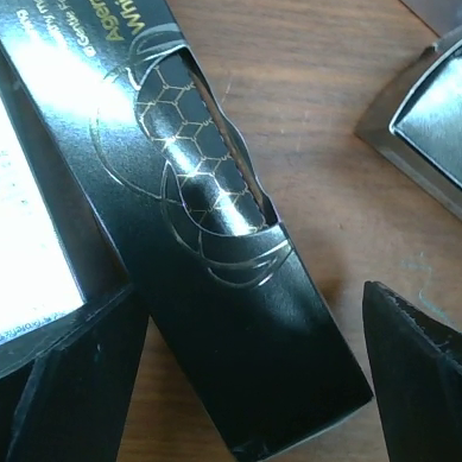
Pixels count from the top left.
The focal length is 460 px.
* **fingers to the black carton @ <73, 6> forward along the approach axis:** 29mm.
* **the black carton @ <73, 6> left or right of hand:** Left.
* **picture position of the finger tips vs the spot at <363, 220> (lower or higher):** Lower.
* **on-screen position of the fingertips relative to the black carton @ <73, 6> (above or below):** Below.
